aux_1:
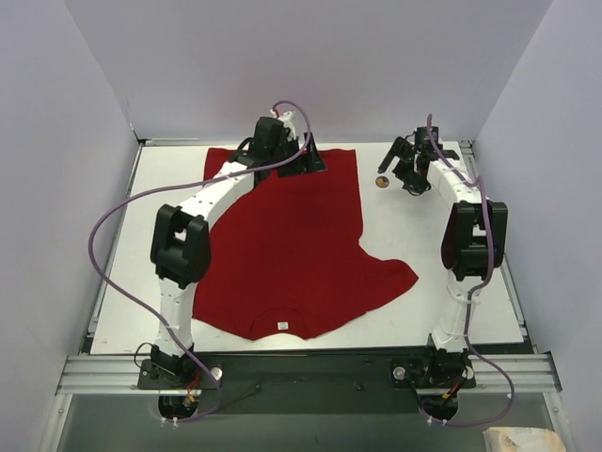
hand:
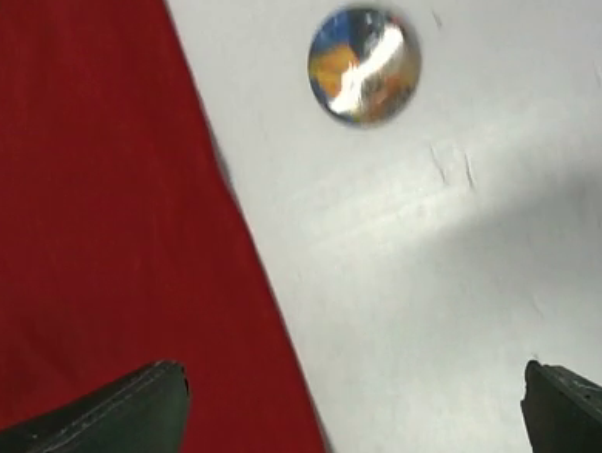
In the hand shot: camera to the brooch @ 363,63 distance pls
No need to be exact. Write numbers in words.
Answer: twenty-three centimetres
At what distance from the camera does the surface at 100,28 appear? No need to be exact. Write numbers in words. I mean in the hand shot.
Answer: twenty-nine centimetres
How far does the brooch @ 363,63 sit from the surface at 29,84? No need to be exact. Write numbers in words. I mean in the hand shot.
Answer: eighteen centimetres
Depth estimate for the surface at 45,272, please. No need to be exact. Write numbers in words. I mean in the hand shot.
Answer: thirty-four centimetres
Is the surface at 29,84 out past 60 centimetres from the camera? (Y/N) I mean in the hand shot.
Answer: N
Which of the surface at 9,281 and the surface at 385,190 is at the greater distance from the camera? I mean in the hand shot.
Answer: the surface at 9,281
